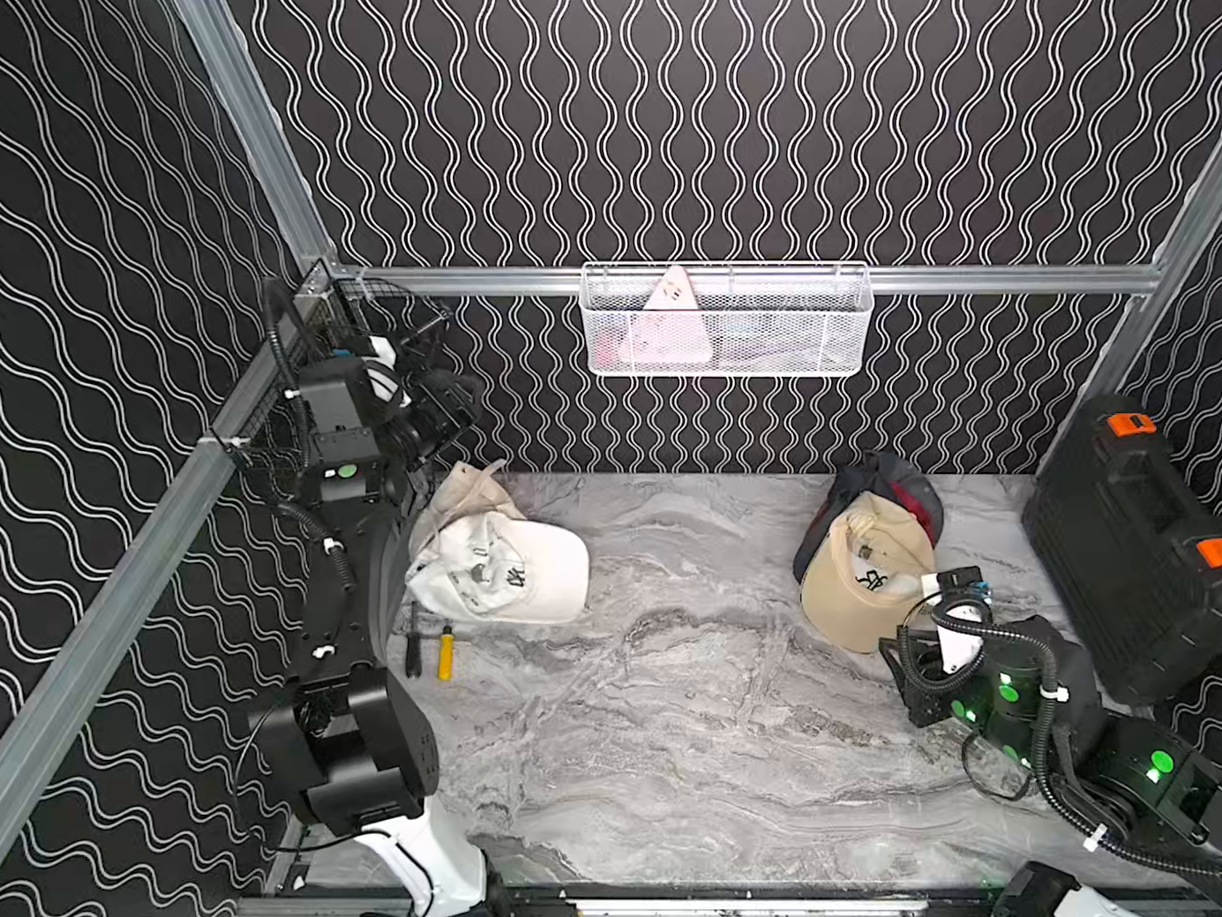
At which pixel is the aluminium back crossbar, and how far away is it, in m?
(348, 279), 0.929 m
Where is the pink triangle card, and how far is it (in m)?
(652, 338), 0.893 m
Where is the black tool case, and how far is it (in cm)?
(1116, 520), 89.1 cm
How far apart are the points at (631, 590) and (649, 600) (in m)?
0.036
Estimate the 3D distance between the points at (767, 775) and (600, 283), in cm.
72.1
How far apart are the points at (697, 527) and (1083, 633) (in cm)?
62.4
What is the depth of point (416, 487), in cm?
124.7
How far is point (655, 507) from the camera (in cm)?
119.9
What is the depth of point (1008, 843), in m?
0.830
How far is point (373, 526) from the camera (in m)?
0.557
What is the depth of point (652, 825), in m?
0.845
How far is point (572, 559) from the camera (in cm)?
105.6
